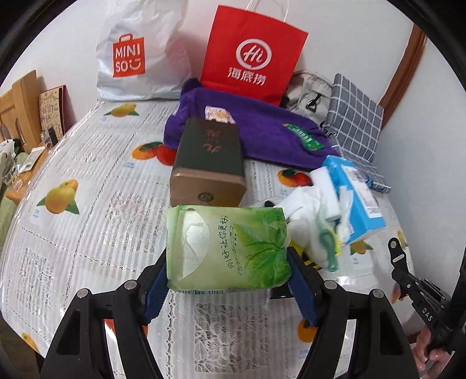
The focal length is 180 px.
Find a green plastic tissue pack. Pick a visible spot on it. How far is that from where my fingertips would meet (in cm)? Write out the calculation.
Where the fingertips would meet: at (229, 249), depth ~ 13.1 cm
Green plastic tissue pack: at (219, 249), depth ~ 9.5 cm
Forward = object depth - fingertip depth = 9.5 - 13.1 = -3.6 cm
Right of the fingertips ~ -0.6 cm
Down from the fingertips ~ -0.9 cm
Straight-line distance = sqrt(forward**2 + right**2 + down**2) = sqrt((-3.6)**2 + (-0.6)**2 + (-0.9)**2) = 3.8 cm
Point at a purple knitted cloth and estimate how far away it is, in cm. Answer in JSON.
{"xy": [264, 115], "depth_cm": 42.1}
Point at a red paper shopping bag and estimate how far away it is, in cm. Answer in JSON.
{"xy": [253, 53], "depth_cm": 31.5}
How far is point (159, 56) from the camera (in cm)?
24.7
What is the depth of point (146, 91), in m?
0.319
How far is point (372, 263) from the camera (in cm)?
24.1
